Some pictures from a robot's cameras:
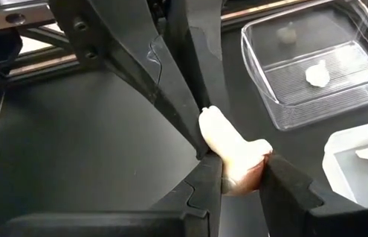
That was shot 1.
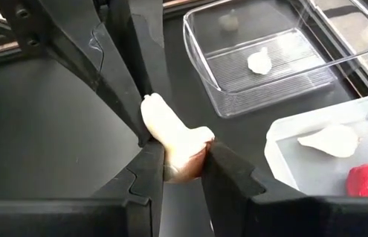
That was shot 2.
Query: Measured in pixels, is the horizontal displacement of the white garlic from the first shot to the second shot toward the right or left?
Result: left
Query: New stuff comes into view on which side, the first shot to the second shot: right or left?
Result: right
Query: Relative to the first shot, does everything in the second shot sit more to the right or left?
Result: left
